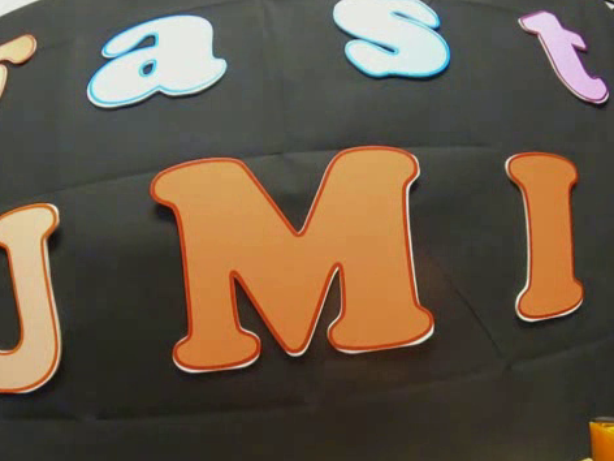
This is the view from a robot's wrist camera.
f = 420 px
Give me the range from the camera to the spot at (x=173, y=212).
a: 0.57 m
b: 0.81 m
a
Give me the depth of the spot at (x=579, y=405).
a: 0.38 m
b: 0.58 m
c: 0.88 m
b
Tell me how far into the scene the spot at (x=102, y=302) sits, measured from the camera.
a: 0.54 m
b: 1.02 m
a
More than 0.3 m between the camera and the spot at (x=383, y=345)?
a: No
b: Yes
b
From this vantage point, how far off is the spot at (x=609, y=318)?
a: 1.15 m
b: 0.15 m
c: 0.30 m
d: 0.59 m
d
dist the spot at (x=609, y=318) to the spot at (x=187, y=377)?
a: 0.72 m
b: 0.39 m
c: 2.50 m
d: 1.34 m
a
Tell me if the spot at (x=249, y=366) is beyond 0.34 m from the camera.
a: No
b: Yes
b
